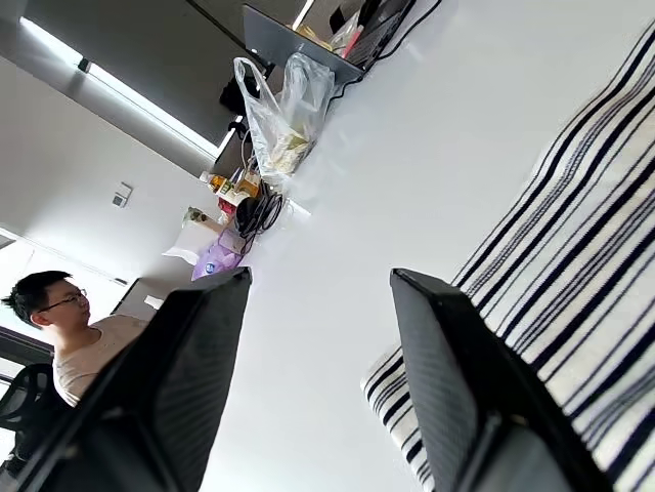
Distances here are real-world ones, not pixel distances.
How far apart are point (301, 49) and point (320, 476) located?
0.735 meters

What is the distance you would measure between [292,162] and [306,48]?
0.744ft

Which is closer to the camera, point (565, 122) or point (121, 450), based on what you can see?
point (121, 450)

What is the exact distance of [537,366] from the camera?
0.136 meters

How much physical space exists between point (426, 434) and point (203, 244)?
0.723 meters

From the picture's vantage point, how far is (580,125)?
170mm

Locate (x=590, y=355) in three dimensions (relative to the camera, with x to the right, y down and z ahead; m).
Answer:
(0.104, 0.037, 0.122)

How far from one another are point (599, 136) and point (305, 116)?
2.066ft

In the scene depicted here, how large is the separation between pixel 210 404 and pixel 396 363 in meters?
0.155

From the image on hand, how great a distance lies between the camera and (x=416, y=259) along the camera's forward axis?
23.8cm

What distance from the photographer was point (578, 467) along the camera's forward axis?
43 millimetres

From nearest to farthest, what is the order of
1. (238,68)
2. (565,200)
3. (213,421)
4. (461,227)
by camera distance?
(213,421) → (565,200) → (461,227) → (238,68)

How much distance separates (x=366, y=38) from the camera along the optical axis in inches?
27.36

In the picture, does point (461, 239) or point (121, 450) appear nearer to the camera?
point (121, 450)

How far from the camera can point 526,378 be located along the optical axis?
5.6 centimetres

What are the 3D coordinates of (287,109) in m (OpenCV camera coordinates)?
(-0.089, -0.338, 0.685)

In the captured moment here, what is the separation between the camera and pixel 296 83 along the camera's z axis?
683 mm

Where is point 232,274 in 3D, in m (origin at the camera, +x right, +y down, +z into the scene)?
(-0.029, 0.004, 0.093)

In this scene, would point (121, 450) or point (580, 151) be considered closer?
point (121, 450)

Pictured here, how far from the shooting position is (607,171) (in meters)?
0.148

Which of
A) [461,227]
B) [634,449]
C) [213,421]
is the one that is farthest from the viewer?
[461,227]

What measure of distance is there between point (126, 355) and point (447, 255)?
0.638 ft

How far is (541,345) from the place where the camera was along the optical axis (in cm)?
13.9
